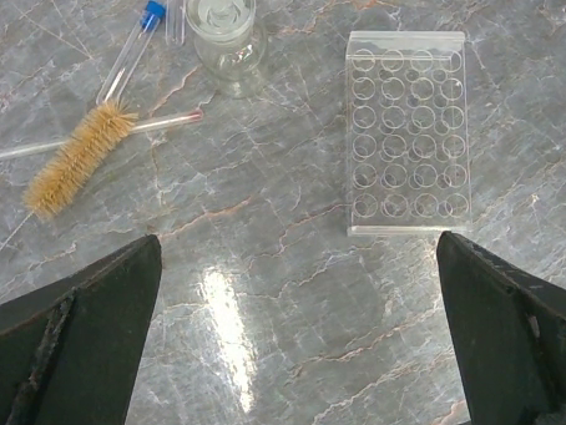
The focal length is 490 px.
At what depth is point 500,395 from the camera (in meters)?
0.10

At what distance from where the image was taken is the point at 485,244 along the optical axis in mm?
329

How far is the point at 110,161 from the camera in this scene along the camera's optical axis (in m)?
0.34

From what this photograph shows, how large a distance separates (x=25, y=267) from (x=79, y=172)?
0.248 feet

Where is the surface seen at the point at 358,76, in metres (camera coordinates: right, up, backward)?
(0.052, 0.094, -0.331)

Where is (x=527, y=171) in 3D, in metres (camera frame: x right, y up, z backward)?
(0.171, 0.029, -0.333)

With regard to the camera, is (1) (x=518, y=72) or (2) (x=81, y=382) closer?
(2) (x=81, y=382)

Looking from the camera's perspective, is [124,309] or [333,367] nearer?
[124,309]

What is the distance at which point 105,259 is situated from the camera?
12.6 cm

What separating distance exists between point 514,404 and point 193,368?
0.26 metres

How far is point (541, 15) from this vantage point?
0.34 metres

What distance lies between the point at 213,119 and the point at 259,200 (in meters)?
0.07

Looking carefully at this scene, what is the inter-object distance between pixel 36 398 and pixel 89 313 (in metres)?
0.02

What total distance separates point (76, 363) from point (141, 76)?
11.26 inches

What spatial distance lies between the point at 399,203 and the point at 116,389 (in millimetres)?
219

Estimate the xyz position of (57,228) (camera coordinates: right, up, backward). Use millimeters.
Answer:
(-153, -11, -340)

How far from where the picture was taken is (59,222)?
1.116 ft

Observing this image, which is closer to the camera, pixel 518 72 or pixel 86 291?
pixel 86 291

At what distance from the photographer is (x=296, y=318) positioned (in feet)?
1.08

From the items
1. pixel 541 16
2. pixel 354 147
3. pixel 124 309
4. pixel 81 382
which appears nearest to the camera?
pixel 81 382

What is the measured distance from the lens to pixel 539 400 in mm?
87

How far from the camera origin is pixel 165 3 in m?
0.35

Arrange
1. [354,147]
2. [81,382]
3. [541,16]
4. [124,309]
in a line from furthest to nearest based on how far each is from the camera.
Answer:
[541,16], [354,147], [124,309], [81,382]
